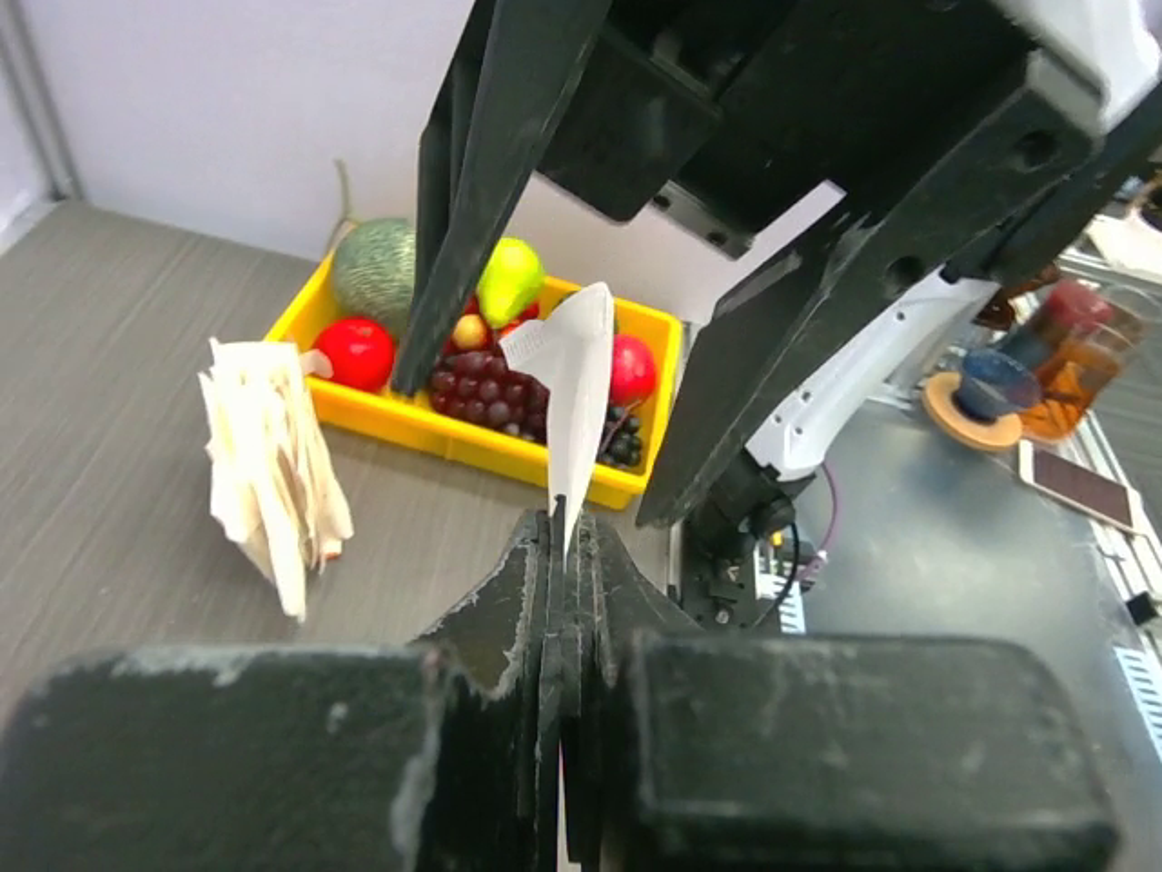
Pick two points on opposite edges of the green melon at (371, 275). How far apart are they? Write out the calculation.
Physical size ≈ 9.2 cm
Endpoints: (369, 316), (376, 220)
Size in the image = √((376 − 369)² + (316 − 220)²) = 96 px
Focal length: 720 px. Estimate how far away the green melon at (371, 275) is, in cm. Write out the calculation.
Depth = focal length × physical size / size in the image = 720 × 9.2 / 96 = 69.0 cm
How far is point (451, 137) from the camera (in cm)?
17.3
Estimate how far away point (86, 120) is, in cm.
74.7
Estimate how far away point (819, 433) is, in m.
0.526
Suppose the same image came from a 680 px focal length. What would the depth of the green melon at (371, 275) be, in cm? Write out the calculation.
Depth = focal length × physical size / size in the image = 680 × 9.2 / 96 = 65.2 cm
